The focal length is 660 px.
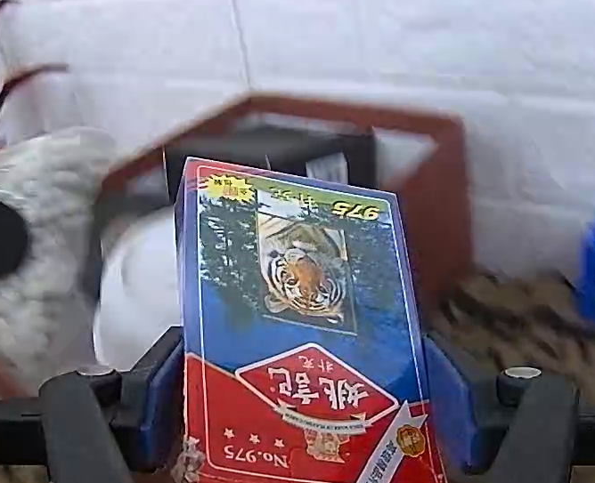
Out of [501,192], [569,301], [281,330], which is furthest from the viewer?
[501,192]

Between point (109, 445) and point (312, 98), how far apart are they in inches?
16.14

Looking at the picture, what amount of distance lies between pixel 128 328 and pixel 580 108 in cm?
27.6

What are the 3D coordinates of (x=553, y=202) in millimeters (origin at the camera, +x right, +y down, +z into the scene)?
(163, -23, 403)

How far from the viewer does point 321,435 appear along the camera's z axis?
118mm

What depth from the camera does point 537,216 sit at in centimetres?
41.6

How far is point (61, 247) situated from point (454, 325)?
0.884ft

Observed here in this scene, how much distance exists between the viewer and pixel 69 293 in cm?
17.7

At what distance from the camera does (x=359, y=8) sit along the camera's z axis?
0.406 m

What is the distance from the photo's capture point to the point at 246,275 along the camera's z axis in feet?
0.436

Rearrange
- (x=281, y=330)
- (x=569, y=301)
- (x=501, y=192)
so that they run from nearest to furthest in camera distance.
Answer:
(x=281, y=330)
(x=569, y=301)
(x=501, y=192)

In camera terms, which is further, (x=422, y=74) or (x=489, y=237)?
(x=489, y=237)

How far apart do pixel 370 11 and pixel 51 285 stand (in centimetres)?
30.2

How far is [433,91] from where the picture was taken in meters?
0.410

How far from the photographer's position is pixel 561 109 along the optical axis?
367mm

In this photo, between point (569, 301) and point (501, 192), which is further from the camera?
point (501, 192)

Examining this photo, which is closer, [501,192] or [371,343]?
[371,343]

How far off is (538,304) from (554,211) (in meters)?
0.066

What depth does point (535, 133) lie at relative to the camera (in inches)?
15.16

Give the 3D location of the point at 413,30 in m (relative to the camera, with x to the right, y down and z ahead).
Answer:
(0.072, -0.130, 0.394)

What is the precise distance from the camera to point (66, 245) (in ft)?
0.590

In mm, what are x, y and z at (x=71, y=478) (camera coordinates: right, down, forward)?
(-26, 27, 70)

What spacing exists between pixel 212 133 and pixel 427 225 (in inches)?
7.11
